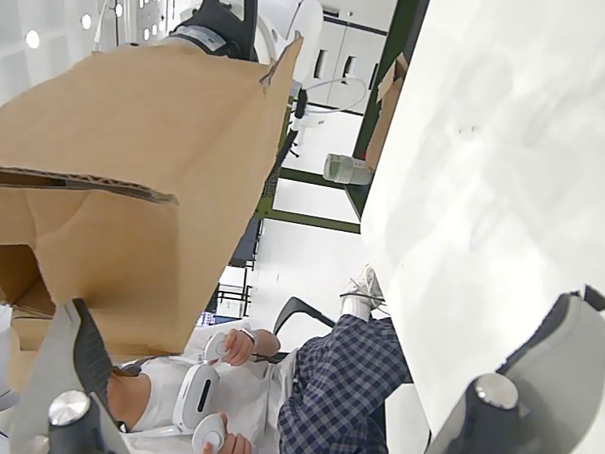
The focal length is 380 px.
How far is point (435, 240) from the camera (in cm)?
42.0
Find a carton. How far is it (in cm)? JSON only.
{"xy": [389, 88], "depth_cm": 100.7}
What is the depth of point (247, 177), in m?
0.156
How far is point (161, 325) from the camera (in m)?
0.136
